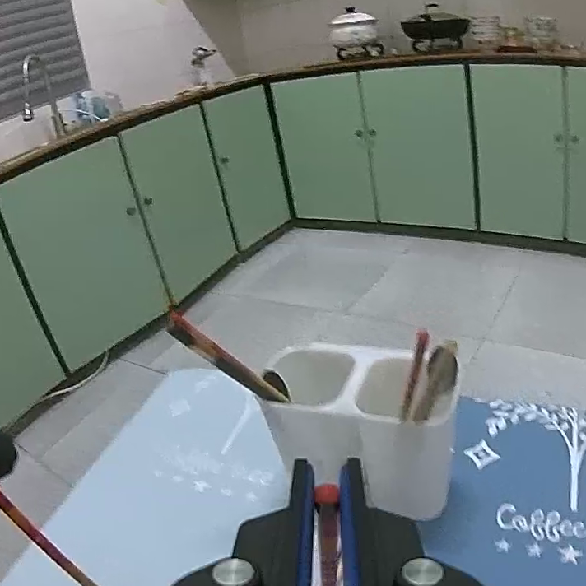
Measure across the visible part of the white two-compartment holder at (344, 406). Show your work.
Actual span: about 14.1 cm
Opposite edges: (266, 418), (452, 439)
Apparent span = sqrt((452 - 266)^2 + (439 - 418)^2) = 187 px
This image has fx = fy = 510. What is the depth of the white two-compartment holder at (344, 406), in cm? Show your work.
Depth = focal length * actual span / apparent span = 510 * 14.1 / 187 = 38.5 cm
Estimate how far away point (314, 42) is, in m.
2.354
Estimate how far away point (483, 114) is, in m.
1.687
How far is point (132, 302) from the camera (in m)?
1.715
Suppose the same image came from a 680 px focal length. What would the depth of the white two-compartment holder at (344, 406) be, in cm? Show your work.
Depth = focal length * actual span / apparent span = 680 * 14.1 / 187 = 51.3 cm
